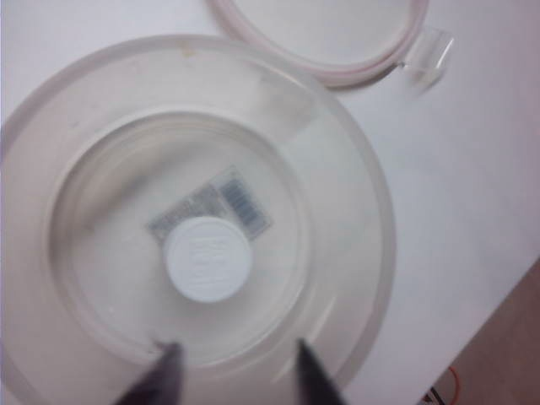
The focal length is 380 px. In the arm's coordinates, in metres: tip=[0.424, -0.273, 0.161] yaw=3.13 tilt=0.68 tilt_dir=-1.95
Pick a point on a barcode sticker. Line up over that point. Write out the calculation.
Barcode sticker: at (229, 207)
Where the gripper would land: (197, 298)
Gap right in the picture ≈ 0.014 m
Gap up in the picture ≈ 0.049 m
Picture right, in the arm's axes = (cos(yaw), sin(yaw)) = (cos(3.13), sin(3.13)) = (-1.000, 0.012)
Picture up, in the arm's axes = (-sin(yaw), cos(yaw)) = (-0.012, -1.000)
Move = gap right · picture right + gap up · picture up = 0.014 · (-1.000, 0.012) + 0.049 · (-0.012, -1.000) = (-0.015, -0.049) m
Target = tip + move = (0.424, -0.273) + (-0.015, -0.049) = (0.409, -0.322) m
Distance to move = √((-0.015)² + (-0.049)²) = 0.051 m
Lined up already (within 0.02 m)? 0.051 ≥ 0.02, so no
